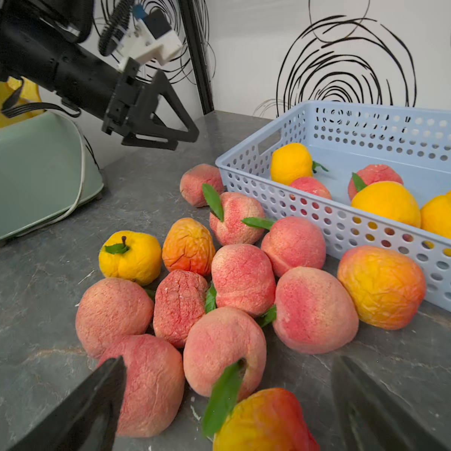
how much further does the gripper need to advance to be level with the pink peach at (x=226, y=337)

0.071 meters

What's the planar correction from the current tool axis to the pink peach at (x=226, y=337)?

0.002 meters to the left / 0.067 meters down

